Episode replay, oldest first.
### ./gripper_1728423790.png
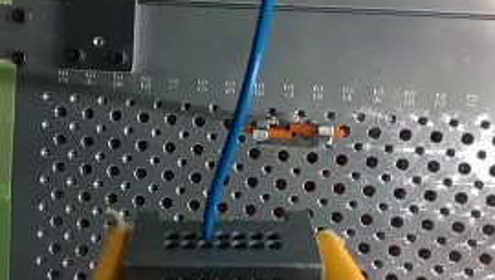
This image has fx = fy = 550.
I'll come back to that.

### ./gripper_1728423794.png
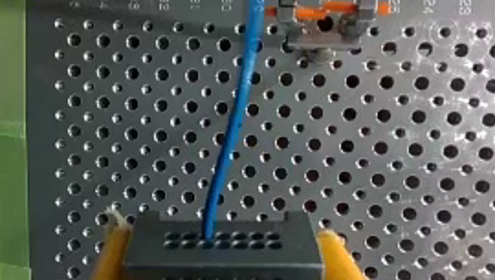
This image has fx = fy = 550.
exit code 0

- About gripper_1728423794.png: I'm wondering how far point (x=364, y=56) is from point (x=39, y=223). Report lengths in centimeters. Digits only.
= 24.5
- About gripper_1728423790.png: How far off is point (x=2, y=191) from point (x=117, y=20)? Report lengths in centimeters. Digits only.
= 15.0
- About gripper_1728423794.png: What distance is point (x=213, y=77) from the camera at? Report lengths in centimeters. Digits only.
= 35.4
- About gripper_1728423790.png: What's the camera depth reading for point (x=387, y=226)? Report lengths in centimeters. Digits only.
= 38.3
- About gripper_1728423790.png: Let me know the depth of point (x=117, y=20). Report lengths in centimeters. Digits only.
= 38.1
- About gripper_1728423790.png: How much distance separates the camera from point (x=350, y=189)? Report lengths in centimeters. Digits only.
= 38.4
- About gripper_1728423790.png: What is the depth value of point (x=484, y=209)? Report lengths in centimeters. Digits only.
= 38.1
